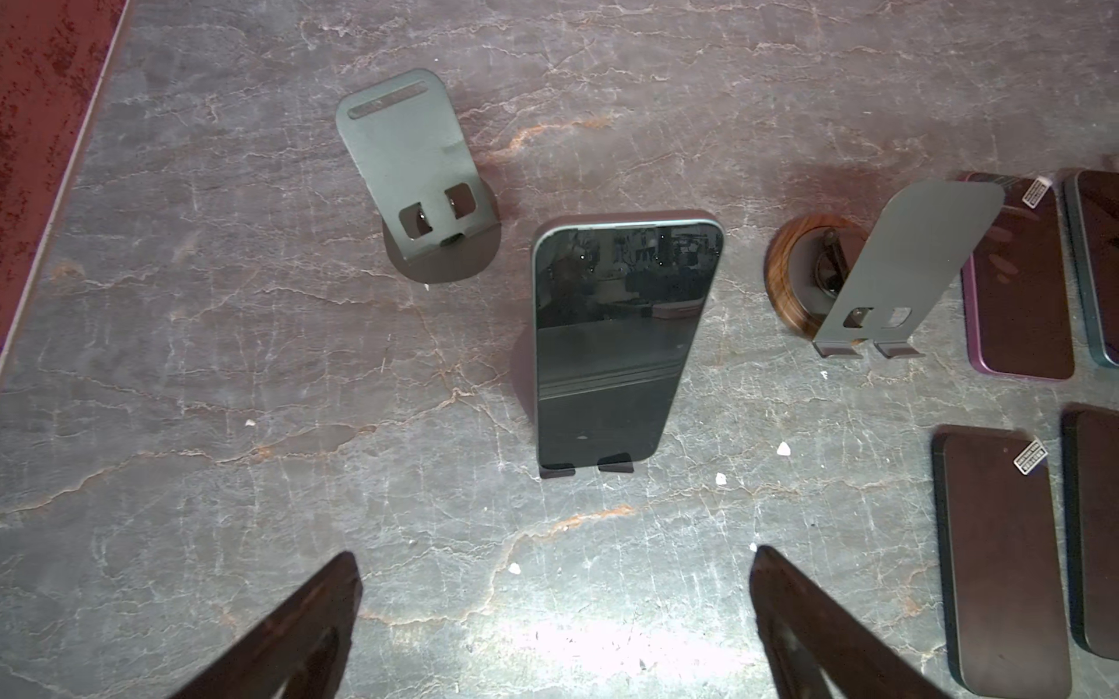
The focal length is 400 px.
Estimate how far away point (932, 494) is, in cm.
26.7
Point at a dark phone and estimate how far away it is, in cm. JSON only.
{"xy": [1000, 569], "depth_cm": 25.3}
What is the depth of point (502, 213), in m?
0.289
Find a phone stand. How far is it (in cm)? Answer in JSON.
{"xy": [398, 124], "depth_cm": 20.5}
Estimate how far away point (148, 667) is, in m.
0.224
